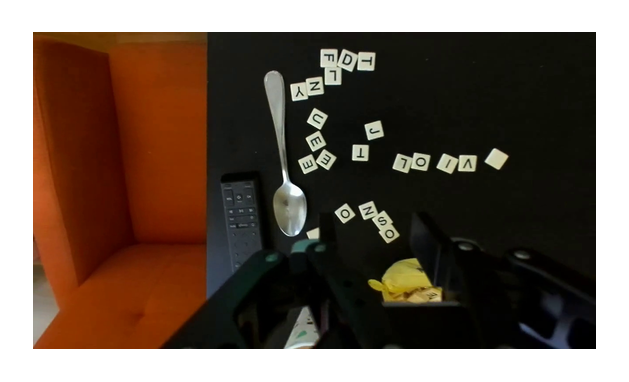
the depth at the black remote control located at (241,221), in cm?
The black remote control located at (241,221) sits about 40.0 cm away.
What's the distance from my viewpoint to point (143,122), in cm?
Maybe 83.3 cm.
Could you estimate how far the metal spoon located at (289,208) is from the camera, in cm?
It's 39.8 cm away.
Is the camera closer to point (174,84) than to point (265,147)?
No.
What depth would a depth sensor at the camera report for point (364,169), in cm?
It's roughly 38.9 cm from the lens.
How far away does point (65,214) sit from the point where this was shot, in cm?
The depth is 71.1 cm.
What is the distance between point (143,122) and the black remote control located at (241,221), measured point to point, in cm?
Best guess: 59.9 cm.
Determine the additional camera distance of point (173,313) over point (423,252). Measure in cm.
That's about 54.0 cm.
